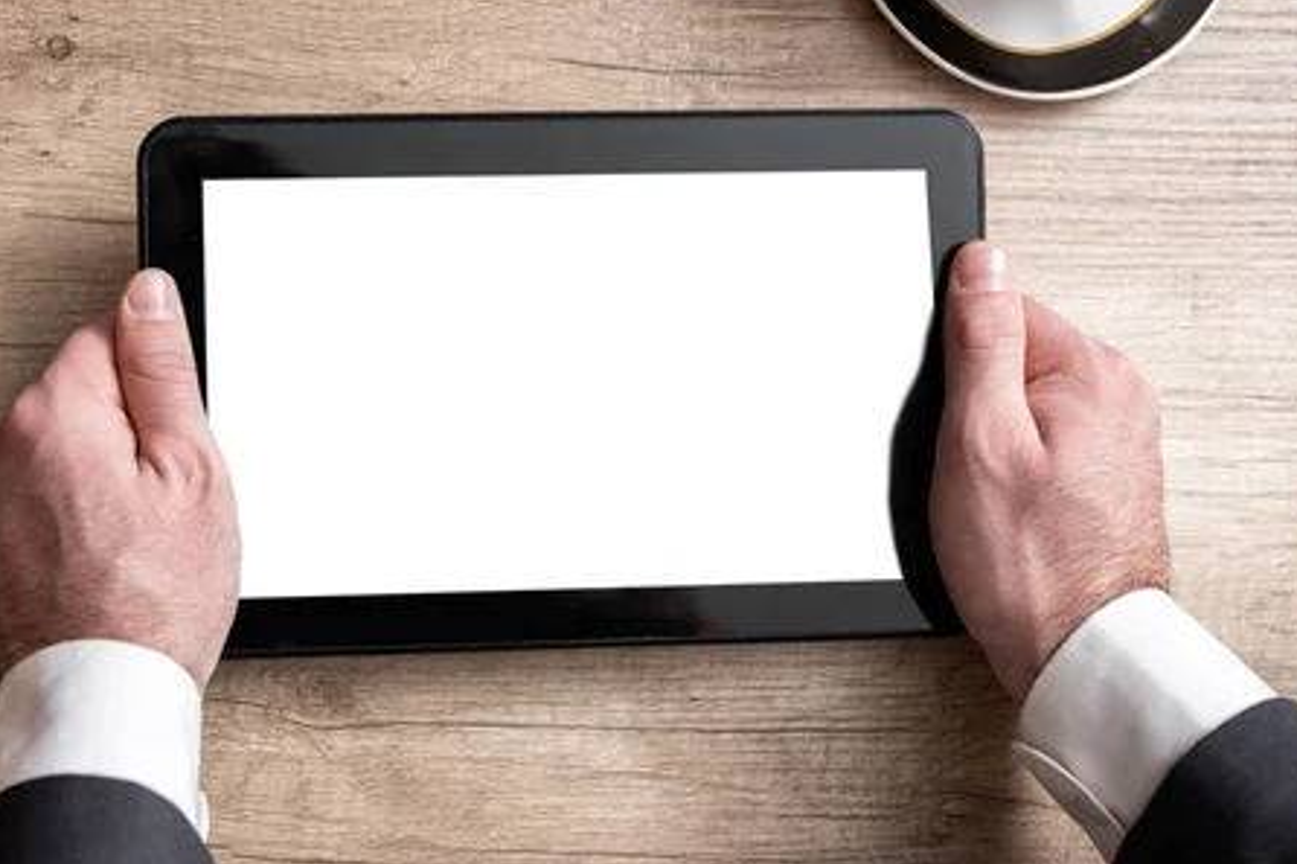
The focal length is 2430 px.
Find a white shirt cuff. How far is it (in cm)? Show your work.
Location: (1129, 708)
Endpoints: (1054, 798), (1196, 621)
Size in the image = √((1196 − 1054)² + (798 − 621)²) = 227 px
True size ≈ 7.3 cm
Distance from the camera = focal length × true size ÷ size in the image = 2430 × 7.3 ÷ 227 = 78.1 cm
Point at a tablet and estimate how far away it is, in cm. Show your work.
Location: (571, 370)
Endpoints: (199, 353), (937, 382)
Size in the image = √((937 − 199)² + (382 − 353)²) = 739 px
True size ≈ 23.6 cm
Distance from the camera = focal length × true size ÷ size in the image = 2430 × 23.6 ÷ 739 = 77.6 cm
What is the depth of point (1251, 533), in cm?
83.1
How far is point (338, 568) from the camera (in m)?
0.775
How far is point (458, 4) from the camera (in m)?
0.821
